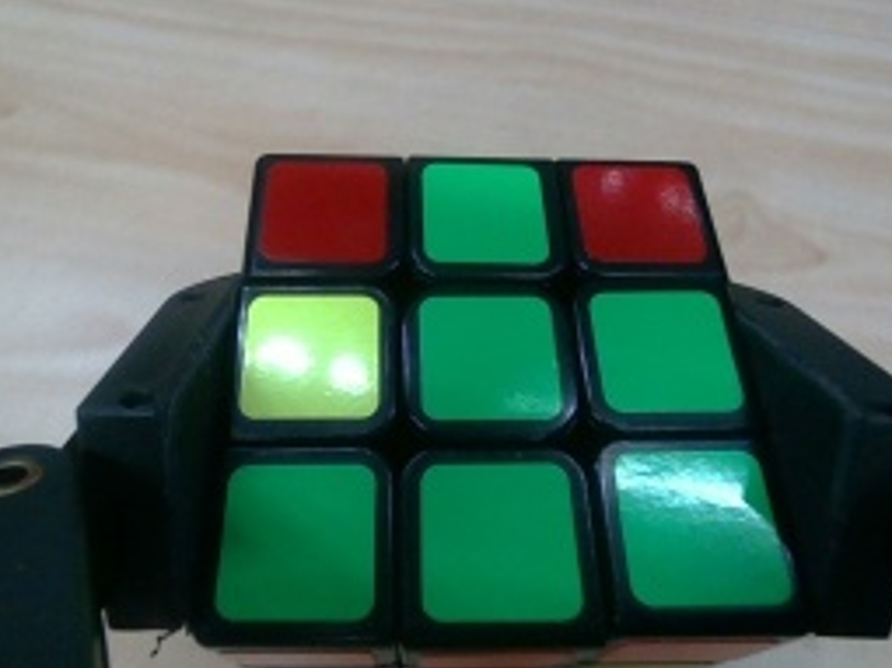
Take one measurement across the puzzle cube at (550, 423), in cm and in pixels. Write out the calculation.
Actual span ~ 5.5 cm
Edges: (233, 416), (758, 428)
Apparent span = sqrt((758 - 233)**2 + (428 - 416)**2) = 525 px
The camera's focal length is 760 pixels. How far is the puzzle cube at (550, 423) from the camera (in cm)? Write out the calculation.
Depth = focal length * actual span / apparent span = 760 * 5.5 / 525 = 8.0 cm
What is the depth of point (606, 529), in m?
0.07
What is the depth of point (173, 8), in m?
0.25
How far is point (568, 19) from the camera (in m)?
0.24
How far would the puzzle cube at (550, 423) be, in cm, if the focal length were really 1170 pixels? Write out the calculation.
Depth = focal length * actual span / apparent span = 1170 * 5.5 / 525 = 12.3 cm
